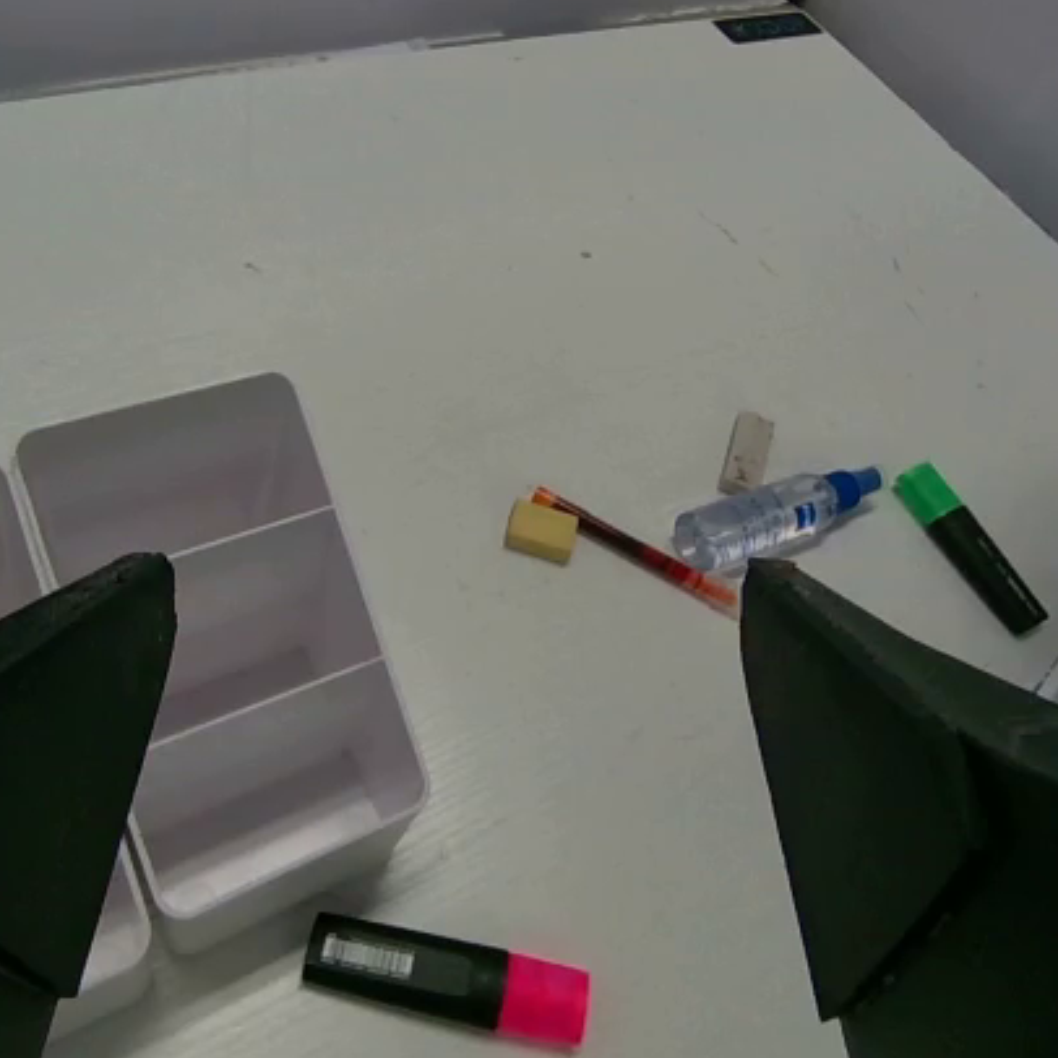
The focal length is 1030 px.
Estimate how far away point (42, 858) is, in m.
0.108
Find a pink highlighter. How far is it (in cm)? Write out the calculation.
Location: (512, 994)
Edges: (311, 942), (584, 1013)
Apparent size = sqrt((584 - 311)^2 + (1013 - 942)^2) = 282 px
True size: about 10.3 cm
Depth = focal length * true size / apparent size = 1030 * 10.3 / 282 = 37.6 cm
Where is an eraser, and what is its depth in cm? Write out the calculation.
Location: (545, 532)
Edges: (508, 521), (573, 541)
Apparent size = sqrt((573 - 508)^2 + (541 - 521)^2) = 68 px
True size: about 3.3 cm
Depth = focal length * true size / apparent size = 1030 * 3.3 / 68 = 50.0 cm
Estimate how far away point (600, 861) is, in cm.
42.1
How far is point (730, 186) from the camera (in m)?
0.720
